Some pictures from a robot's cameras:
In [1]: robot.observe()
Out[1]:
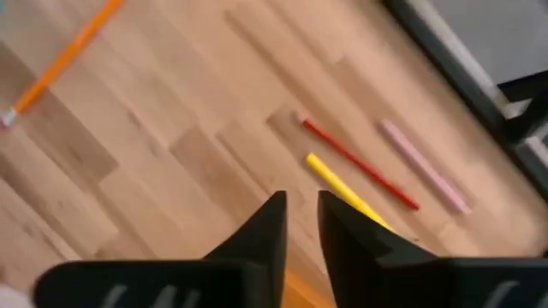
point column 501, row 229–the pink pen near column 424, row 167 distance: 12 centimeters.
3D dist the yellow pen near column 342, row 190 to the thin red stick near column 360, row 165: 3 centimeters.
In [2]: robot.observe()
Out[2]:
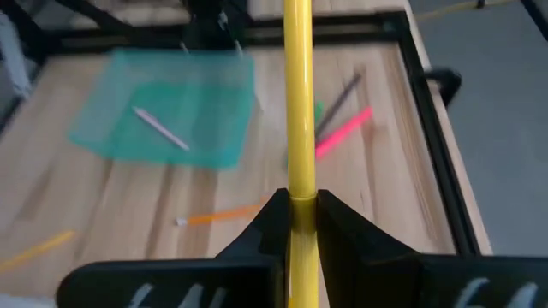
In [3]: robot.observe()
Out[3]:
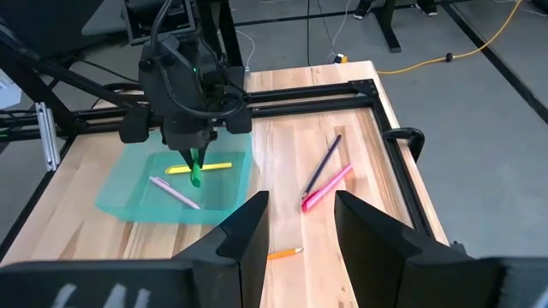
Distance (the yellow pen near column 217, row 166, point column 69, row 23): 297 centimeters.
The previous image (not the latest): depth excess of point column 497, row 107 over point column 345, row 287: 147 centimeters.
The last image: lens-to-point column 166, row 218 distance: 51 centimeters.
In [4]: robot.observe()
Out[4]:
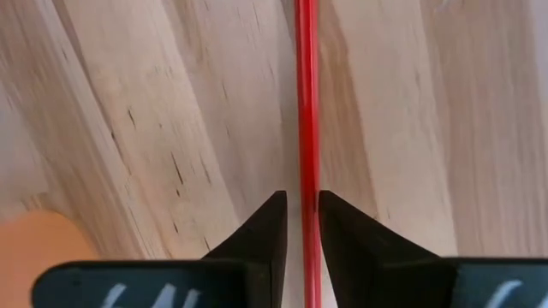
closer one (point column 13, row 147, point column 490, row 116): Point column 490, row 116.
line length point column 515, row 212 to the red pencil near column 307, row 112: 9 centimeters.
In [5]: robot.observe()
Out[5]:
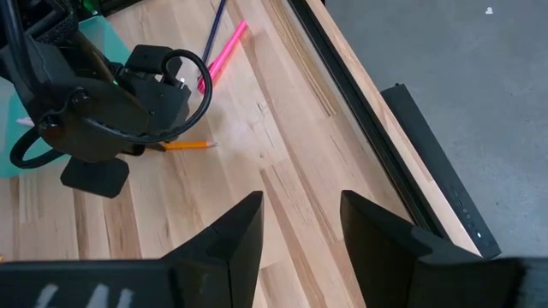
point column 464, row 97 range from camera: 124 centimeters.
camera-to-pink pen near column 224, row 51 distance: 43 centimeters.
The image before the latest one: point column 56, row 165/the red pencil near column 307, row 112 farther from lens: Point column 56, row 165.
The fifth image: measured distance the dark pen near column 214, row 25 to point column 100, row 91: 32 centimeters.
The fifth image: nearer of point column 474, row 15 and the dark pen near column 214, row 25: The dark pen near column 214, row 25.
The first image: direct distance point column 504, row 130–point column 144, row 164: 39 centimeters.
